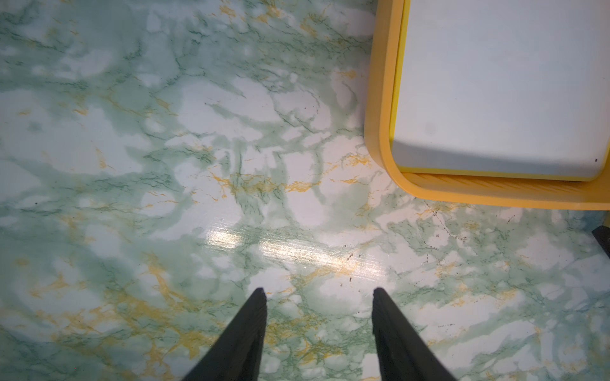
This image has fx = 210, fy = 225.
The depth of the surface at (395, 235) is twenty-six centimetres.
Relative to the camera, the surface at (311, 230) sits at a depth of twenty-four centimetres.
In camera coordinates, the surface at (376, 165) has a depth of twenty-four centimetres.
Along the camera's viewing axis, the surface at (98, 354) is twenty-two centimetres out.
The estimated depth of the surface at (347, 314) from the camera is twenty-seven centimetres.
